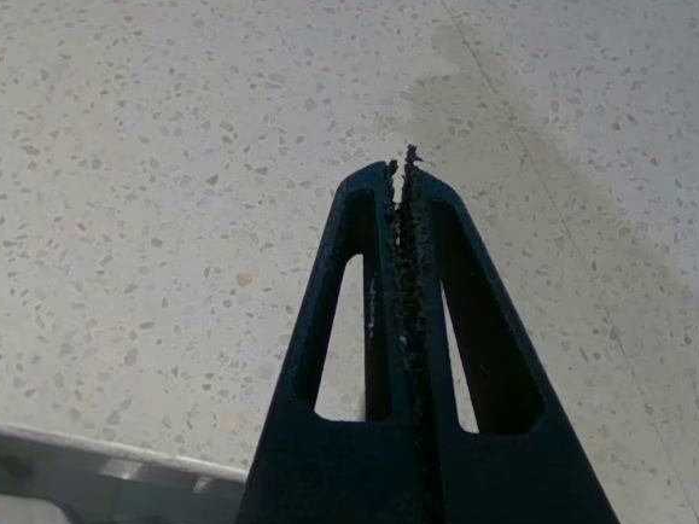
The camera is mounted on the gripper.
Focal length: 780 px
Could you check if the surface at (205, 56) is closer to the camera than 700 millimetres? yes
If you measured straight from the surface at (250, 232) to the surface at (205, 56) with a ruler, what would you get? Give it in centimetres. The distance is about 7.6 centimetres.
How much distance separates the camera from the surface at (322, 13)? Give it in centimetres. It's roughly 30.4 centimetres from the lens.
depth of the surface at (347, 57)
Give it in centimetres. Depth: 29.6 centimetres.
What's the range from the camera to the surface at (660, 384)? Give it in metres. Depth: 0.258 metres.
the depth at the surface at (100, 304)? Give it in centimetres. The camera is 24.1 centimetres from the surface at (100, 304).
